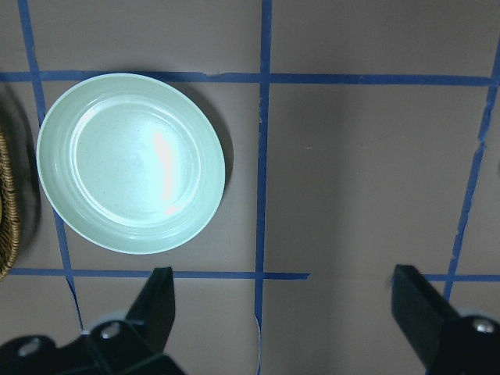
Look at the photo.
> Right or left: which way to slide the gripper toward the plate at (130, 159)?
left
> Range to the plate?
~40.0 cm
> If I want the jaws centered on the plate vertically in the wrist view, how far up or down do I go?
up by 1.7 cm
